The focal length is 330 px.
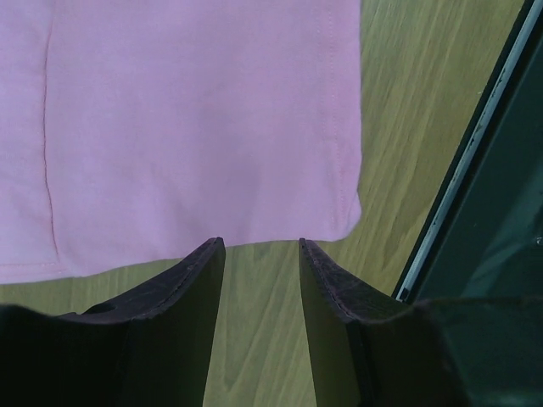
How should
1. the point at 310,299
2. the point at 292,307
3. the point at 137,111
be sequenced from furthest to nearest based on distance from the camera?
the point at 292,307 > the point at 137,111 > the point at 310,299

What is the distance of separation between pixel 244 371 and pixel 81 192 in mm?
178

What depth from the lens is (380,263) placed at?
23.9cm

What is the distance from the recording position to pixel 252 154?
19.1 centimetres

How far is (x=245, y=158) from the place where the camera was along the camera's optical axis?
0.191m

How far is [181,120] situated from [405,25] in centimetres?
13.1

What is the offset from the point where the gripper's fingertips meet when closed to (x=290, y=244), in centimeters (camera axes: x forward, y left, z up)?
(7.0, -1.7, -0.8)

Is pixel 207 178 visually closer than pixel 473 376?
No

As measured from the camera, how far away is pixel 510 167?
224mm

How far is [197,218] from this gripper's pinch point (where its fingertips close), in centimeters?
6.6

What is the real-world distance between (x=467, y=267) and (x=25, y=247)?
0.981ft

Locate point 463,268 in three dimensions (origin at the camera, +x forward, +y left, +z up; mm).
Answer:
(253, -146, -46)

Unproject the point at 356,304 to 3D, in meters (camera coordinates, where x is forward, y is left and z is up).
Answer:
(0.074, -0.018, -0.022)

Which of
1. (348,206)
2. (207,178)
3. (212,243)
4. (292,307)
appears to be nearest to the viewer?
(212,243)

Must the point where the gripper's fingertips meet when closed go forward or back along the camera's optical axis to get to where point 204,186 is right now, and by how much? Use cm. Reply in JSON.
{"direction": "forward", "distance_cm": 4.4}

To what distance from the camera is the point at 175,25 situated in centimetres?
15.9

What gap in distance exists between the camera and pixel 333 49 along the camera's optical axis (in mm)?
176

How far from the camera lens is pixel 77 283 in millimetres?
206

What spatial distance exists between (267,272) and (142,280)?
0.081m

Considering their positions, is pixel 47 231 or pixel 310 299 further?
pixel 47 231

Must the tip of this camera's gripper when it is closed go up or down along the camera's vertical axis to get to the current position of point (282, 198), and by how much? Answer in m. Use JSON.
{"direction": "up", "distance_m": 0.022}

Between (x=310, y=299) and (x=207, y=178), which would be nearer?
(x=310, y=299)

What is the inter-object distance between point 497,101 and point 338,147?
0.107 metres

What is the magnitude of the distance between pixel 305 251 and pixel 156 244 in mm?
116

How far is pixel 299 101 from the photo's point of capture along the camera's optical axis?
7.22 inches

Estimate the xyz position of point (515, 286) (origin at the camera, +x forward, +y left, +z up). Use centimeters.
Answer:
(26.7, -19.7, -6.3)

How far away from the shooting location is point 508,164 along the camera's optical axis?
223 mm
